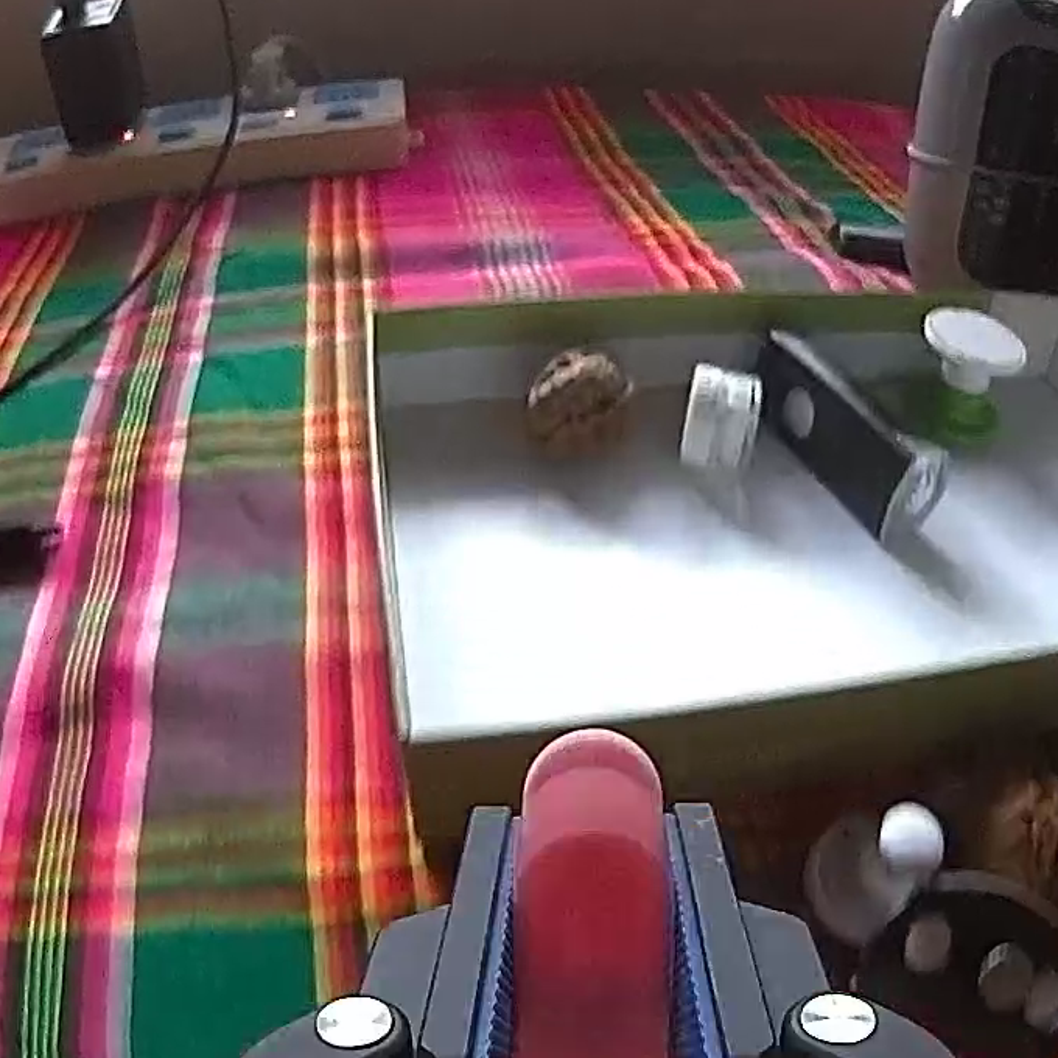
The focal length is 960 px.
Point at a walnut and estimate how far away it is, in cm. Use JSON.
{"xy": [584, 392], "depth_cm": 25.0}
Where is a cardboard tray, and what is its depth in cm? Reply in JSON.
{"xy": [764, 646], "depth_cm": 22.4}
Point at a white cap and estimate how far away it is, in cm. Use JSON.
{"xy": [973, 344], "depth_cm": 26.9}
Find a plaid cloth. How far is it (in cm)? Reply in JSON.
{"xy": [100, 814], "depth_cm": 18.1}
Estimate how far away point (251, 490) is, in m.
0.252
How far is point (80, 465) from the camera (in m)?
0.257
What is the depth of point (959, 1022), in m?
0.147
